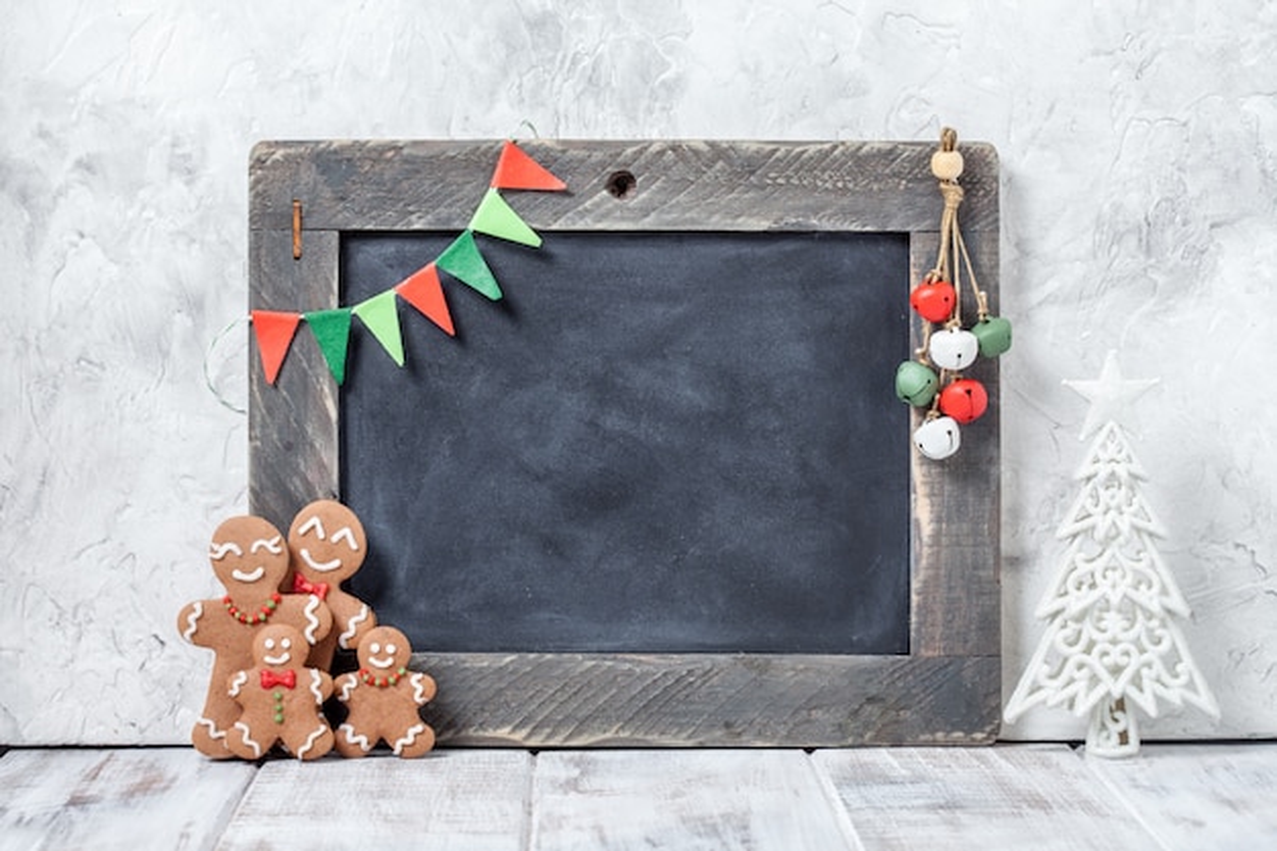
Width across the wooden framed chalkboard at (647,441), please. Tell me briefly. 43 cm
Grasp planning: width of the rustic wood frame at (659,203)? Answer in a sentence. My estimate is 38 cm.
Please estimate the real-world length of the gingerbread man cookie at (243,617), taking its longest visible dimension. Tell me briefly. Around 12 cm, longest side.
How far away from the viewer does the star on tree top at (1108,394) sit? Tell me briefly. Around 121 cm.
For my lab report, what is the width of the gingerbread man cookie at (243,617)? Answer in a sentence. That'd be about 7 cm.
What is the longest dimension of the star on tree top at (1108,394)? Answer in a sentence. I'd guess 5 cm.
